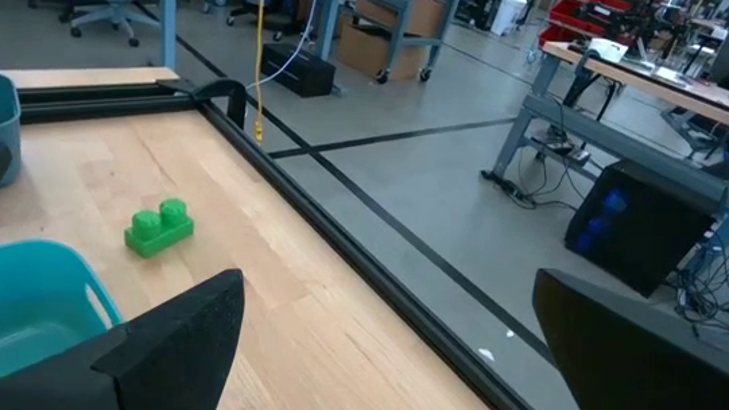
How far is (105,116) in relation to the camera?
24.40 inches

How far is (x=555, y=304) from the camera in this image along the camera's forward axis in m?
0.098

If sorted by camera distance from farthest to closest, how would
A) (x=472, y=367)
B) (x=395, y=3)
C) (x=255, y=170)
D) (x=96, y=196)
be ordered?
(x=395, y=3) > (x=255, y=170) > (x=96, y=196) > (x=472, y=367)

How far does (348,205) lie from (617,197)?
4.099 ft

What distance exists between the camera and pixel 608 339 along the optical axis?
8.2 cm

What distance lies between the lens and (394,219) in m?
2.131

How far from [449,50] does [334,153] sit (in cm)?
337.9

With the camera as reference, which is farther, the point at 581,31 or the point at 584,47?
the point at 581,31

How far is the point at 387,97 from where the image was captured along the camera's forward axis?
354.3 centimetres

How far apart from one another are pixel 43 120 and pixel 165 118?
15.7 cm

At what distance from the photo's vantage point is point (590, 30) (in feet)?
9.106

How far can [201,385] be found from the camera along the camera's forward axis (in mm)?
81

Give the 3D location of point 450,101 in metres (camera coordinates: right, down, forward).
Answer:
(0.744, -0.895, 3.850)

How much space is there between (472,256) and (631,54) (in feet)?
4.555

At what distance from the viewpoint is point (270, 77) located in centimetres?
326.4

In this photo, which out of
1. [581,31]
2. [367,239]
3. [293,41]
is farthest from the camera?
[293,41]

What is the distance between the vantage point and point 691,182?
1.928 meters

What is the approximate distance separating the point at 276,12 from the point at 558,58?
10.527 feet

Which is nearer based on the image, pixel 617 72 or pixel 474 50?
pixel 617 72

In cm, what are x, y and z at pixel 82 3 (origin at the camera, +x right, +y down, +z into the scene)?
(-222.7, -159.2, 336.3)

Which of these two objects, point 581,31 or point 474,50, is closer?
point 581,31

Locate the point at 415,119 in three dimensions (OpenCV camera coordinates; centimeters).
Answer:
(38.0, -64.2, 331.8)

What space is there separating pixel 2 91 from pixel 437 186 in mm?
2190
